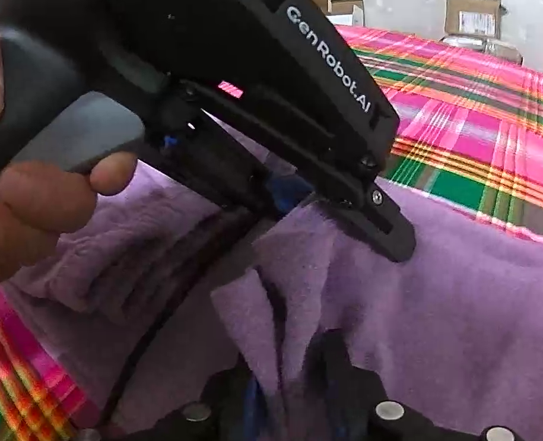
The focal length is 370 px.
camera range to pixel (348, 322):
5.4 in
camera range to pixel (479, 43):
38.7 in
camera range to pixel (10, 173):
3.1 in
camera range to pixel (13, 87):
3.0 in
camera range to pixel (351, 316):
5.5 in
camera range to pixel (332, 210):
6.4 in
